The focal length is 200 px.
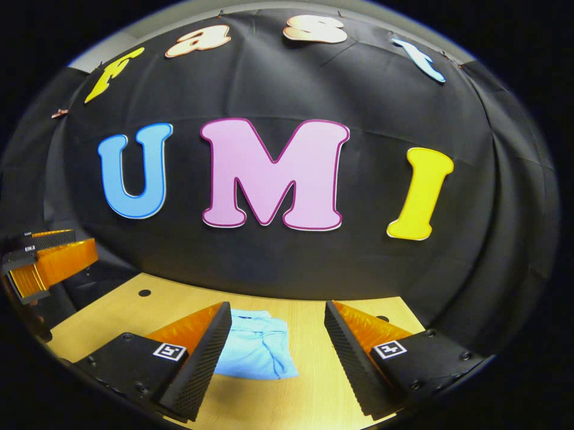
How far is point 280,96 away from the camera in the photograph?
406 millimetres

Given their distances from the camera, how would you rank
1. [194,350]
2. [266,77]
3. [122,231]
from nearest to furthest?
[194,350] → [266,77] → [122,231]

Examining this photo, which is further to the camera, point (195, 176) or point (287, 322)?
point (287, 322)

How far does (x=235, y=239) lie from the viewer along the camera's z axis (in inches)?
19.84

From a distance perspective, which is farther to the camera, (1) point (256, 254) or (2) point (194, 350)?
(1) point (256, 254)

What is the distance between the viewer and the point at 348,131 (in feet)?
1.388

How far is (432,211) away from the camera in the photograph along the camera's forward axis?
1.516ft

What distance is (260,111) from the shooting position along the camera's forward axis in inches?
16.37

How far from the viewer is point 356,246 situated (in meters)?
0.507

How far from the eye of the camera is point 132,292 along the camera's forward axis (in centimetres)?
50.8

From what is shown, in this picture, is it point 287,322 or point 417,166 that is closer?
point 417,166

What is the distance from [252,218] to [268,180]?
0.383ft

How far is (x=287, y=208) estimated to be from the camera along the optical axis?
470mm

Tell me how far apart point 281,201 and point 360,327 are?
0.391 m

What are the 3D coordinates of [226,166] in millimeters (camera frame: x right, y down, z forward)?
(-146, -136, 437)

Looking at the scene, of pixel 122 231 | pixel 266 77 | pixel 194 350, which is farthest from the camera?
pixel 122 231

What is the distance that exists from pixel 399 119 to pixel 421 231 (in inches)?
14.87

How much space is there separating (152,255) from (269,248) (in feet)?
1.439

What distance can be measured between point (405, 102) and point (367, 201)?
0.374 m

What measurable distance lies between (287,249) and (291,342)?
30.6cm

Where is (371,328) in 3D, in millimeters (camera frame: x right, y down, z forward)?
(54, 80, 93)

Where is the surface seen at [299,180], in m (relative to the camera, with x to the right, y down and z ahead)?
(0.030, -0.095, 0.451)

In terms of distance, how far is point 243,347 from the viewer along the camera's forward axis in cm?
37.5
